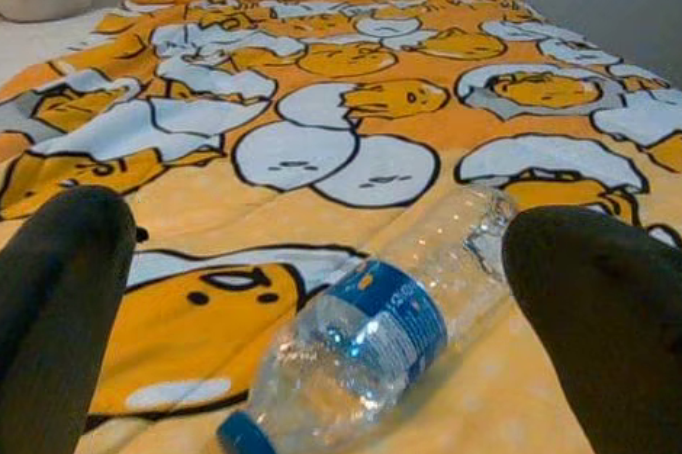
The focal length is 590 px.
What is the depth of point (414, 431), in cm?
26.4
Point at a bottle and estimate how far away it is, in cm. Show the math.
Location: (362, 340)
Edges: (330, 286), (415, 378)
Size in pixels = sqrt((415 - 330)^2 + (378 - 286)^2) = 125 px
Real size: about 5.7 cm
Distance = focal length * real size / size in pixels = 590 * 5.7 / 125 = 26.9 cm
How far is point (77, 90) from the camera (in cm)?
71.0
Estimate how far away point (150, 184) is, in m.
0.49
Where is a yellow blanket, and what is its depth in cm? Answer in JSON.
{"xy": [272, 125], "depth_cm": 60.4}
